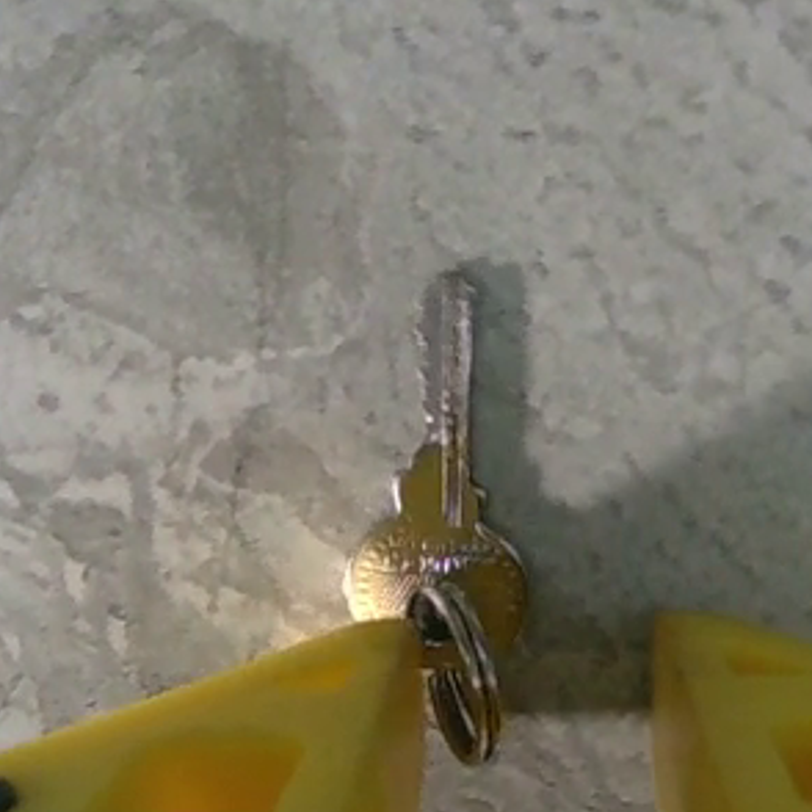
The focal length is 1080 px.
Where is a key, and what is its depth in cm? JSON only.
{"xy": [443, 473], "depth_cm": 9.2}
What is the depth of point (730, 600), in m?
0.092
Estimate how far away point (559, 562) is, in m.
0.093
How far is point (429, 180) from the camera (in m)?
0.089
